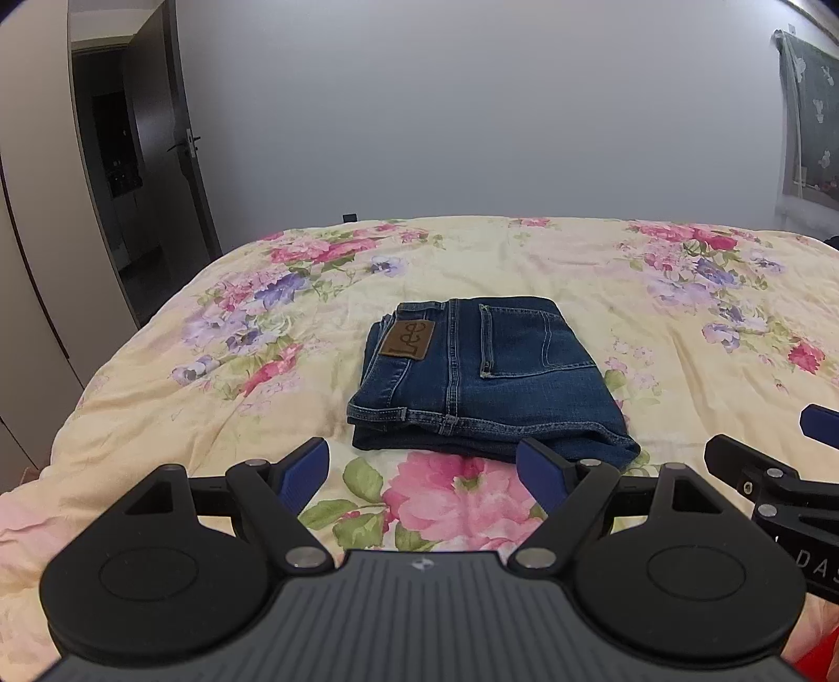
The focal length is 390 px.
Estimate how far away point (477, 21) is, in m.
1.417
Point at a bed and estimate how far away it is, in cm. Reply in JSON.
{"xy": [525, 252], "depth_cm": 73.0}
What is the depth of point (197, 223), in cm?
194.2
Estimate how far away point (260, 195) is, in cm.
224.2
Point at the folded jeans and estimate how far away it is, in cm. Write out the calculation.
Position in the image: (488, 378)
Endpoints: (361, 370), (606, 385)
Apparent size = sqrt((606 - 361)^2 + (385 - 370)^2) = 245 px
True size: about 27.3 cm
Distance = focal length * true size / apparent size = 390 * 27.3 / 245 = 43.5 cm
